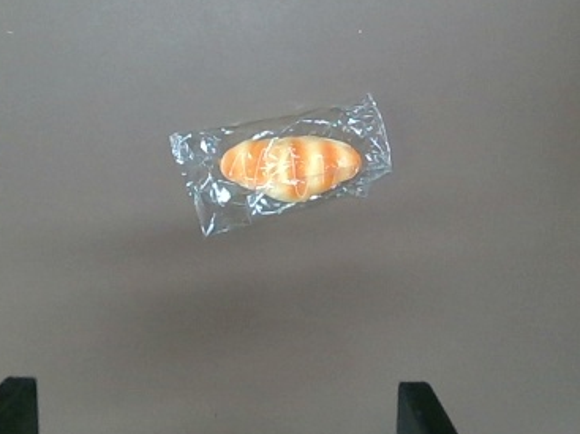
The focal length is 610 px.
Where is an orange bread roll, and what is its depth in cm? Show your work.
Position in the image: (294, 169)
Edges: (222, 168), (359, 168)
Apparent size = 359 - 222 = 137 px
Physical size: about 13.4 cm
Depth = focal length * physical size / apparent size = 610 * 13.4 / 137 = 59.7 cm
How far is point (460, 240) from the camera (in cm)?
62.5
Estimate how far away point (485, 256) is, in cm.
62.8
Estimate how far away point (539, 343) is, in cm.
64.3
